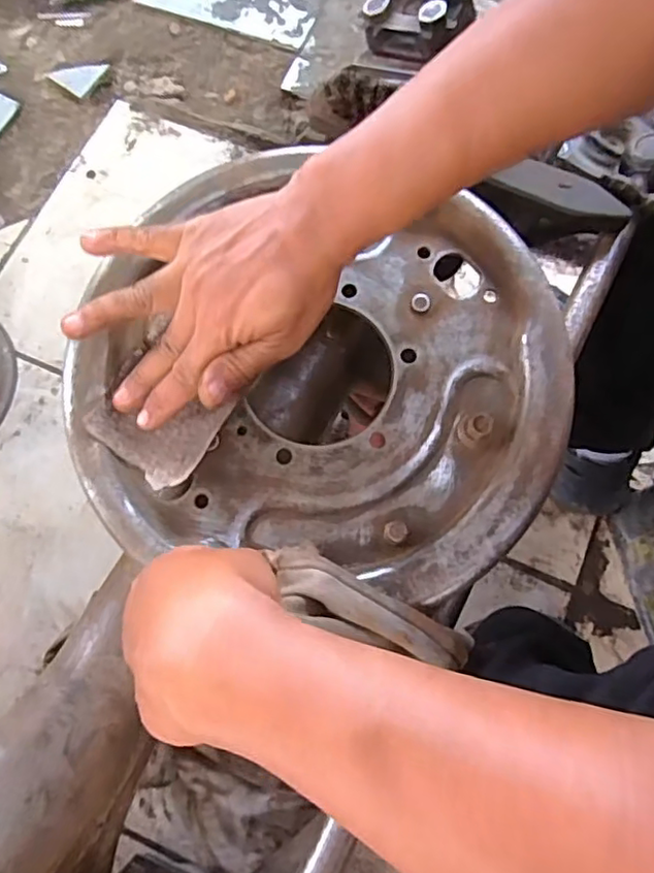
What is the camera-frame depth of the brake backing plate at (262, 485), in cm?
39.4
